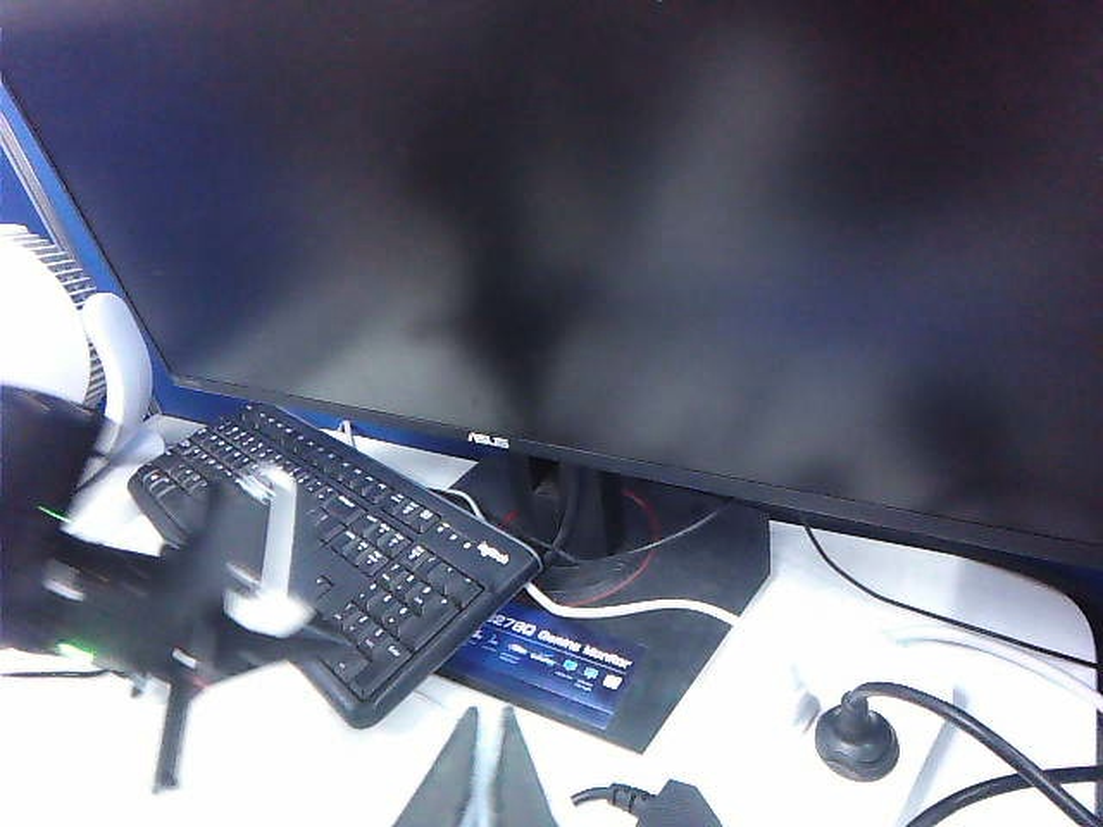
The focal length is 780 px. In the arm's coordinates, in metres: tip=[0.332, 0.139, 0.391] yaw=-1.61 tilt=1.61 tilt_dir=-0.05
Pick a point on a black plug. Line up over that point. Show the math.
Black plug: at (855, 739)
Where the gripper would land: below the picture
Gap right in the picture ≈ 0.100 m
Gap up in the picture ≈ 0.185 m
Picture right, in the arm's axes = (cos(yaw), sin(yaw)) = (cos(-1.61), sin(-1.61)) = (-0.039, -0.999)
Picture up, in the arm's axes = (-sin(yaw), cos(yaw)) = (0.999, -0.039)
Move = gap right * picture right + gap up * picture up = 0.100 * (-0.039, -0.999) + 0.185 * (0.999, -0.039) = (0.181, -0.107) m
Goal = tip + move = (0.332, 0.139) + (0.181, -0.107) = (0.513, 0.032) m
Distance to move = sqrt(0.181^2 + (-0.107)^2) = 0.210 m
Lined up to begin with (within 0.02 m)? 0.210 >= 0.02, so no
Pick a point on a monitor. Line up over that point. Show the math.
Monitor: at (764, 254)
Where the gripper would land: below the picture
Gap right in the picture ≈ 0.078 m
Gap up in the picture ≈ 0.226 m
Picture right, in the arm's axes = (cos(yaw), sin(yaw)) = (cos(-1.61), sin(-1.61)) = (-0.039, -0.999)
Picture up, in the arm's axes = (-sin(yaw), cos(yaw)) = (0.999, -0.039)
Move = gap right * picture right + gap up * picture up = 0.078 * (-0.039, -0.999) + 0.226 * (0.999, -0.039) = (0.223, -0.087) m
Goal = tip + move = (0.332, 0.139) + (0.223, -0.087) = (0.555, 0.052) m
Distance to move = sqrt(0.223^2 + (-0.087)^2) = 0.239 m
Lined up to begin with (within 0.02 m)? 0.239 >= 0.02, so no
